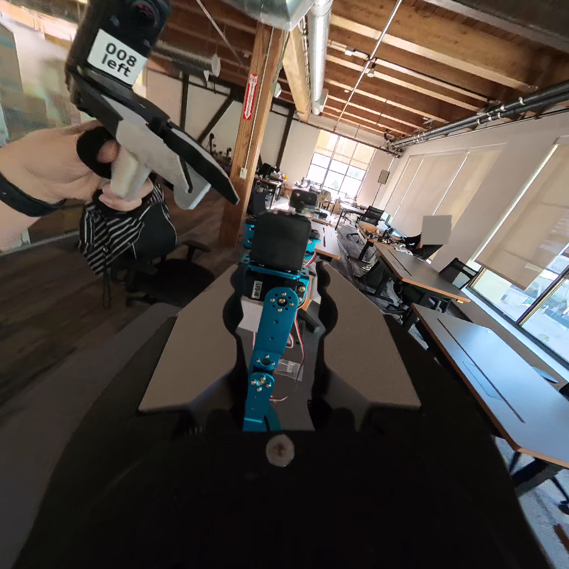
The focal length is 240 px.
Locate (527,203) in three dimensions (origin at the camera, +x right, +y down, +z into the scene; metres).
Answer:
(3.712, -1.240, 3.653)

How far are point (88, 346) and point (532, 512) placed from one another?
3.033 meters

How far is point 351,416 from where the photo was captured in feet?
0.198

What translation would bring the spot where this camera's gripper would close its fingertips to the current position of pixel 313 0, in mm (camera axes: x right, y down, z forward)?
(248, -2433, 1903)

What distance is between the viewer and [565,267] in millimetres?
3068

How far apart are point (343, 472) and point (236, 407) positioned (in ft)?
0.786

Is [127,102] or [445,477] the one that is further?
[127,102]

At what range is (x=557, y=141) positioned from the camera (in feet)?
11.129

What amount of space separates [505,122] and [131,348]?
6.312 meters

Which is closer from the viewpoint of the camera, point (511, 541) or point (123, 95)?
point (511, 541)

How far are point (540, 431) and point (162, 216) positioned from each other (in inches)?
98.88

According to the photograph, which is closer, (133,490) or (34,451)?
(133,490)

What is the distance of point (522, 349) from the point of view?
3.004 metres

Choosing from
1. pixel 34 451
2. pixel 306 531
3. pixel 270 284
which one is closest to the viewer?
pixel 306 531

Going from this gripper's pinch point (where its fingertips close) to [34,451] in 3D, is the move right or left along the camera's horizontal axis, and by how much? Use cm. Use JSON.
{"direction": "left", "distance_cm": 28.9}

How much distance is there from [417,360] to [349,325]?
0.024 metres

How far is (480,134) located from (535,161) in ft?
5.748

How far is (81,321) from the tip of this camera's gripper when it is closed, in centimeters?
216.9

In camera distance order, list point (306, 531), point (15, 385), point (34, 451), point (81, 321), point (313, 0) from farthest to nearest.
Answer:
point (313, 0), point (81, 321), point (15, 385), point (34, 451), point (306, 531)

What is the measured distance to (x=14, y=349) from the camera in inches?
55.82

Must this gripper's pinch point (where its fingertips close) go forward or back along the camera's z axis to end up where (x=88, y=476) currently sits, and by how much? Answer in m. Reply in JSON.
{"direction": "back", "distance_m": 0.103}

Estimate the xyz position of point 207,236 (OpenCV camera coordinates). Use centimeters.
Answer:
(-123.0, -75.5, 378.8)

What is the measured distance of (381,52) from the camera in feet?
12.107

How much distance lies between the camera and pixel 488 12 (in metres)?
2.181

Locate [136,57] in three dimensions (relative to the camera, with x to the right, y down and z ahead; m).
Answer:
(-0.131, -0.202, 0.212)

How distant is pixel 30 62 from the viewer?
1862 millimetres

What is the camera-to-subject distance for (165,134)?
0.223 metres
